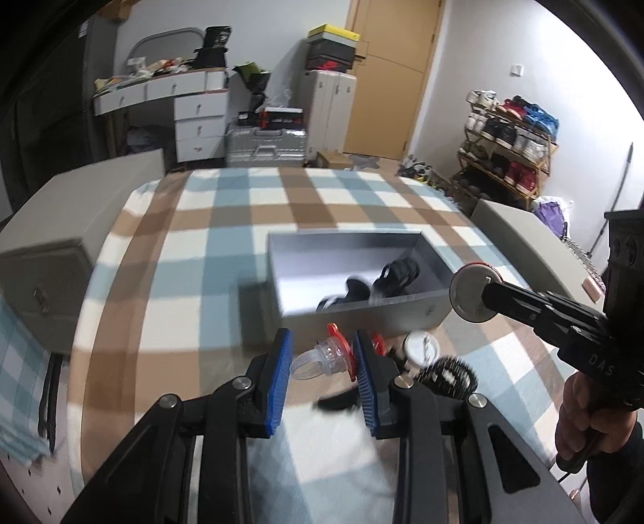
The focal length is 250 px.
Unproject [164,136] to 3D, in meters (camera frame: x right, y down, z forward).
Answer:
(-1.155, -1.013, 1.322)

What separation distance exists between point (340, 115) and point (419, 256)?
1.521 m

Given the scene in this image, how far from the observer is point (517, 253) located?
0.411 metres

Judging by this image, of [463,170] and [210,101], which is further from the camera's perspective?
[463,170]

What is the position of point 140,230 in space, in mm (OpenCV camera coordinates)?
(-274, -67, 295)

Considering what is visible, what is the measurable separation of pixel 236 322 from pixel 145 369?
10.2 centimetres

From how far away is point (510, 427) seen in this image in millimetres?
48

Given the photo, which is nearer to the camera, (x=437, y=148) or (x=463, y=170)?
(x=463, y=170)

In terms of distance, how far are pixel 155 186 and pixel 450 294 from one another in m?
0.500

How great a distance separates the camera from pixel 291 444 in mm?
153

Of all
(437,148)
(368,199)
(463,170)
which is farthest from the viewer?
(437,148)

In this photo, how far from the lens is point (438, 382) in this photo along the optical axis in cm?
18.7

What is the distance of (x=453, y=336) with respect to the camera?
251 mm

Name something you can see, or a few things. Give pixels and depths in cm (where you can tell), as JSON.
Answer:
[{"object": "white badge", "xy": [422, 346], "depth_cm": 23.3}, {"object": "clear ring", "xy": [322, 358]}, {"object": "red badge", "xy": [469, 292], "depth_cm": 14.9}, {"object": "black coil", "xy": [447, 373], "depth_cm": 19.0}, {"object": "box", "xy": [362, 319], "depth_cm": 19.7}, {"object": "tablecloth", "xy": [161, 315], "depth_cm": 21.0}]

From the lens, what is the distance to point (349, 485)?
5.25 inches

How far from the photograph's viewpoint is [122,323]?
190 mm

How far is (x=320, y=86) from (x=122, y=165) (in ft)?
4.373

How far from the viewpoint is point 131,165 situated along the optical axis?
0.365 m
